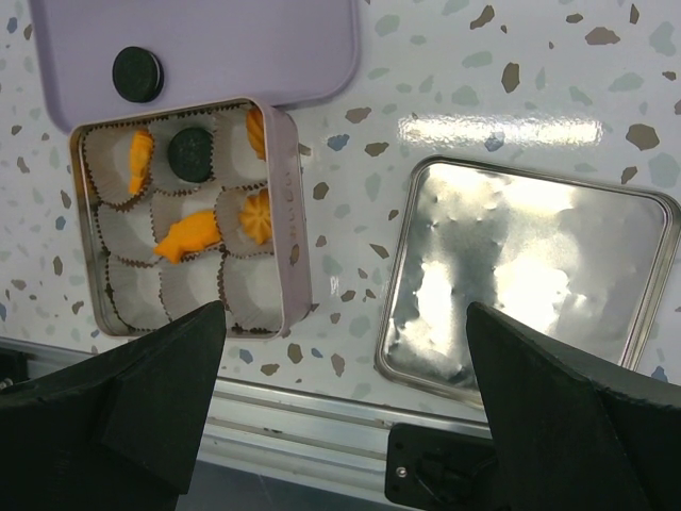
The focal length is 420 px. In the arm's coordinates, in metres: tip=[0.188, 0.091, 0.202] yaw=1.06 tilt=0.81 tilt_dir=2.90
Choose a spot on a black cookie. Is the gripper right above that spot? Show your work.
Black cookie: at (138, 69)
Where the gripper would land: (412, 259)
Gap right in the picture ≈ -0.236 m
Gap up in the picture ≈ 0.161 m
Picture right, in the arm's axes = (cos(yaw), sin(yaw)) = (cos(1.06), sin(1.06)) = (0.489, 0.872)
Picture up, in the arm's axes = (-sin(yaw), cos(yaw)) = (-0.872, 0.489)
Move = gap right × picture right + gap up × picture up = -0.236 × (0.489, 0.872) + 0.161 × (-0.872, 0.489) = (-0.256, -0.127) m
Target = tip + move = (0.188, 0.091) + (-0.256, -0.127) = (-0.068, -0.036) m
Length of the move = √((-0.256)² + (-0.127)²) = 0.286 m
Lined up (within 0.02 m)? 0.286 ≥ 0.02, so no
